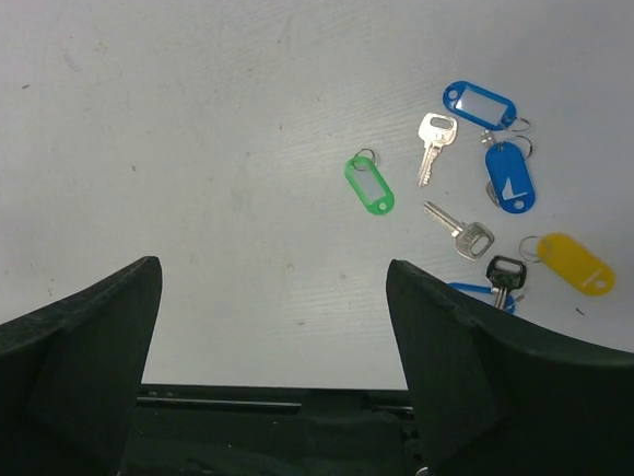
Operator: If the robot exchanged the positions of the silver key at (474, 238) and the green tag at (363, 175), would the silver key at (474, 238) appear on the left or right of the green tag at (363, 175)?
Robot: left
Operator: With left and right reversed by mistake, which of the green tag at (363, 175) or the silver key at (474, 238) would be picked as 'the one on the right'?
Robot: the green tag
